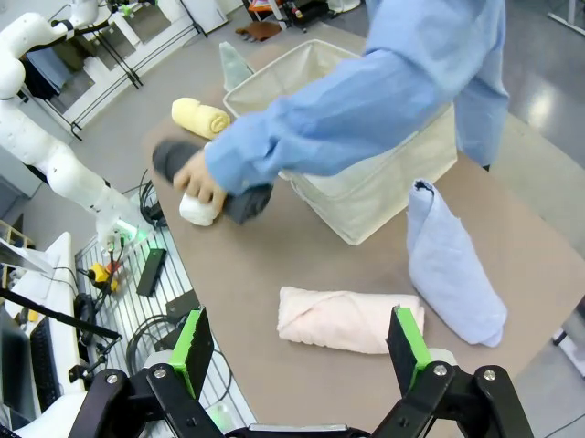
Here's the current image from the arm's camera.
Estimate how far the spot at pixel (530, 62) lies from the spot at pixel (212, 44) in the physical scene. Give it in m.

3.21m.

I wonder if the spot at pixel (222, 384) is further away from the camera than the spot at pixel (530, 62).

No.

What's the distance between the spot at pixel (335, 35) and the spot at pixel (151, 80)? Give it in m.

2.26m.

